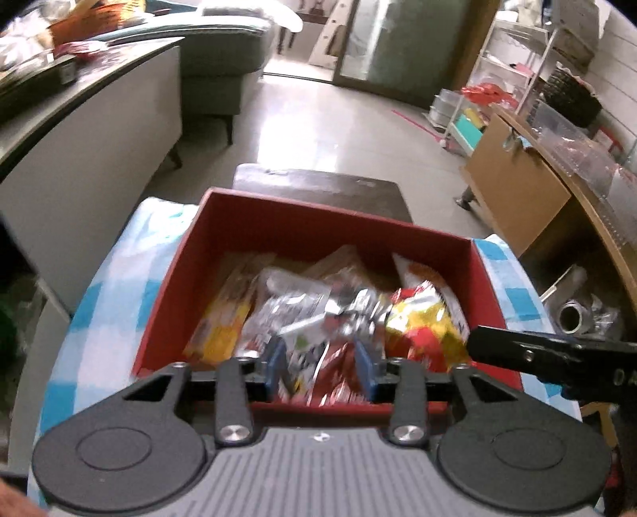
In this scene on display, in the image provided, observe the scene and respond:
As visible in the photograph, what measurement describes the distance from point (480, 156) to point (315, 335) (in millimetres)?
853

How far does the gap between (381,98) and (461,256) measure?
5.317 feet

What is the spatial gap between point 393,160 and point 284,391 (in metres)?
1.056

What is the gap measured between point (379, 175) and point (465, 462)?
3.283 ft

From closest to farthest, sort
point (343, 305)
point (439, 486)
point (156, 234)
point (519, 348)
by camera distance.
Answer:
point (439, 486) → point (519, 348) → point (343, 305) → point (156, 234)

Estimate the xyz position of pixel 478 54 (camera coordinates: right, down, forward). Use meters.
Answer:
(0.868, -1.227, 1.104)

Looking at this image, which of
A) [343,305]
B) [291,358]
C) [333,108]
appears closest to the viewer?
[291,358]

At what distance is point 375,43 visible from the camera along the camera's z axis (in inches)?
52.39

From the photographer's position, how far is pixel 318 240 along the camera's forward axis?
290 millimetres

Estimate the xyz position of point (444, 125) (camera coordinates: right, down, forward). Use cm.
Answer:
(67.7, -83.2, 136.7)

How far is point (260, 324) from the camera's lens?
9.09 inches

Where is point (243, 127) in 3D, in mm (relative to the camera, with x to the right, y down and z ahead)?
(-286, -564, 987)

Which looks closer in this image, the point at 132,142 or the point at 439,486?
the point at 439,486

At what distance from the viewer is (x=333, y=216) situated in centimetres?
27.3

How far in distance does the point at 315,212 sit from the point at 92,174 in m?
0.368

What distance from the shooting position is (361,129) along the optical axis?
1162 mm

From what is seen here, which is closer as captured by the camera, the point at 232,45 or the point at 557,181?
the point at 557,181

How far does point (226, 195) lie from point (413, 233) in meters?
0.184

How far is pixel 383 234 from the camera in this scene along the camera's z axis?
0.941 ft

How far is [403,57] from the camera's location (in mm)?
1372

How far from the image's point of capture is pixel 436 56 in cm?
132.8

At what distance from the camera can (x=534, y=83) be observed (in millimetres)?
604
